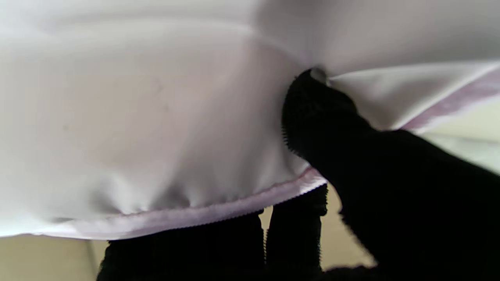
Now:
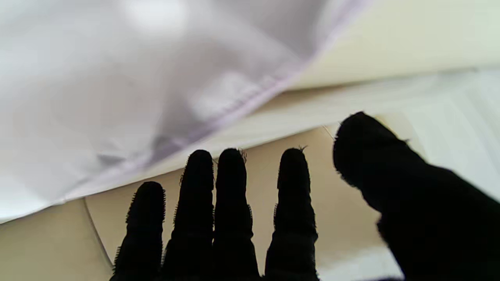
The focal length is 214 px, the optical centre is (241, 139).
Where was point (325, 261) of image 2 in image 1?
out of view
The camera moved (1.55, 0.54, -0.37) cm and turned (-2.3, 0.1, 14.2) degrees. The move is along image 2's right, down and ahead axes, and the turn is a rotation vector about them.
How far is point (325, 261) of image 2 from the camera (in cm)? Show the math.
Match in image 1: out of view, so can't triangulate
Depth by eye: about 31.5 cm
